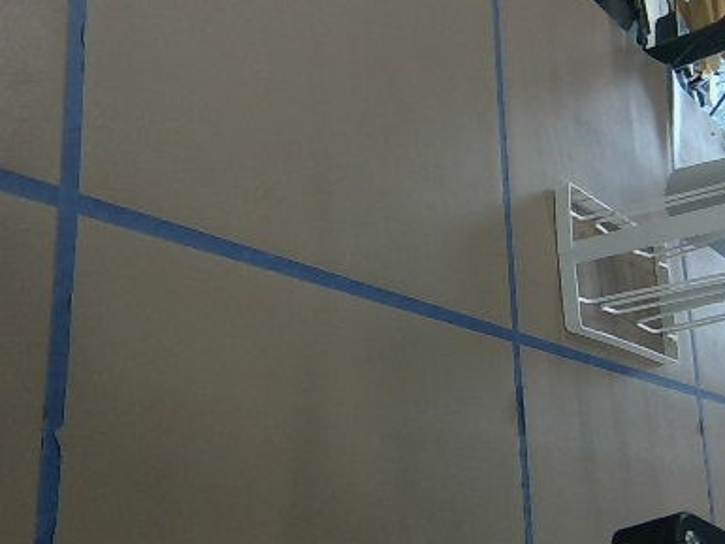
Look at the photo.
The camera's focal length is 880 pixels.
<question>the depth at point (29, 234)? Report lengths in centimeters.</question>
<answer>I'd estimate 36.7 centimeters.</answer>
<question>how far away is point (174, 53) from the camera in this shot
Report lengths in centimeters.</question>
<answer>45.5 centimeters, roughly.</answer>
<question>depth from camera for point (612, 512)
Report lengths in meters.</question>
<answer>Depth: 0.751 meters.</answer>
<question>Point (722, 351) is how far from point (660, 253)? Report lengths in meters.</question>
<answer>Straight line: 0.201 meters.</answer>
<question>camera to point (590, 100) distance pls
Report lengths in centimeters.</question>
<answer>Close to 89.4 centimeters.</answer>
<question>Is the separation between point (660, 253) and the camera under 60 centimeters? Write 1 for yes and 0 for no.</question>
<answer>0</answer>
